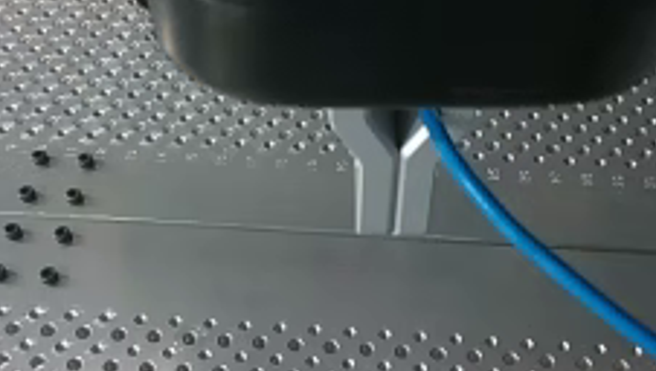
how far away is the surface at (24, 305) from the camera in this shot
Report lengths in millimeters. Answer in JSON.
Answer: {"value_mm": 508}
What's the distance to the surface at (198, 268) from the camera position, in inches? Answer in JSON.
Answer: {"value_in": 20.7}
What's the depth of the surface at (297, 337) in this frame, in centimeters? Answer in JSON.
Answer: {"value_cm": 49.7}
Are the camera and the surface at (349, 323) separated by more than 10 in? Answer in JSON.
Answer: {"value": true}
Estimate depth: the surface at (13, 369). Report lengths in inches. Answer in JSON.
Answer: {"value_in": 19.0}
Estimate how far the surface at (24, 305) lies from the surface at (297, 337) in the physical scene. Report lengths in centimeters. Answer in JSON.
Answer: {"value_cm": 15.8}
